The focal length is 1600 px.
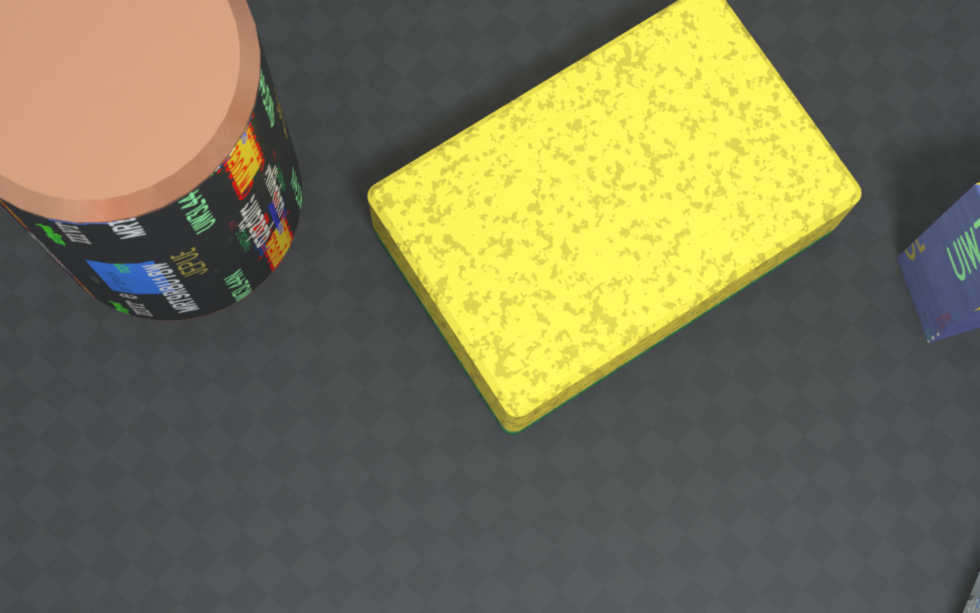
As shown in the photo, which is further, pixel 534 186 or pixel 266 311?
pixel 266 311

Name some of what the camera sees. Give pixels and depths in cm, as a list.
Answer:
- can (147, 149): 35.4 cm

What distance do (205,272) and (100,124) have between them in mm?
68

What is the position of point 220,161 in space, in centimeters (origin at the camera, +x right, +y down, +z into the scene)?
(-6.0, -3.3, 35.8)

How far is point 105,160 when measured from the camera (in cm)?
35.3

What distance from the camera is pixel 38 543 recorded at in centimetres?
44.3

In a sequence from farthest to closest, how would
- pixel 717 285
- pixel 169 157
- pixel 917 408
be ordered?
pixel 917 408, pixel 717 285, pixel 169 157

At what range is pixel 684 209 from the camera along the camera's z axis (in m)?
0.430

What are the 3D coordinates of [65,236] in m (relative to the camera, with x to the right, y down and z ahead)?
(-0.098, -0.016, 0.369)

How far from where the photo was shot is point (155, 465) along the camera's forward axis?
0.449m

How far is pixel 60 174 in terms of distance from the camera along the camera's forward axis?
35.3cm

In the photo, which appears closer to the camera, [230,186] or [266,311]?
[230,186]

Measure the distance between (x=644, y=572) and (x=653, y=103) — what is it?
0.426 feet

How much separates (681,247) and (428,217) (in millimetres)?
68

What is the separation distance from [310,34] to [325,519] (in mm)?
145

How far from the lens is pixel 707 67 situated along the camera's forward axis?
1.443ft

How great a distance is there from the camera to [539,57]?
478mm

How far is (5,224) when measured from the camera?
1.520ft
